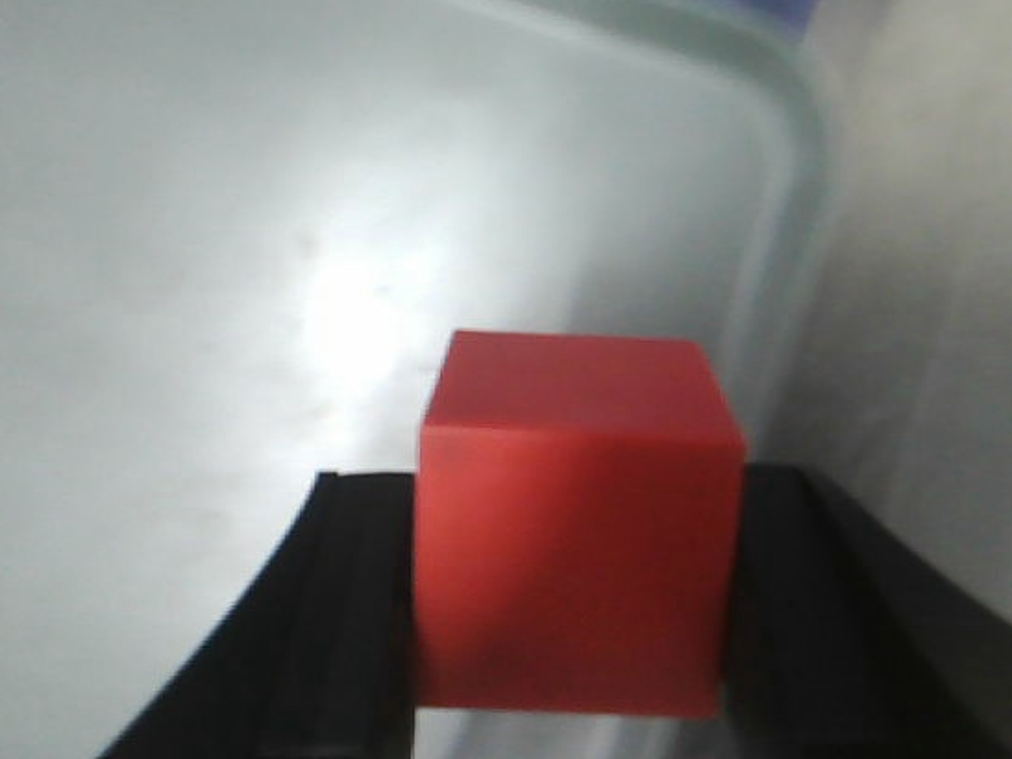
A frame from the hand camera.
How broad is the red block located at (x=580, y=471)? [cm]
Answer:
3.2 cm
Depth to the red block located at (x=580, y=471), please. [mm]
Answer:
90 mm
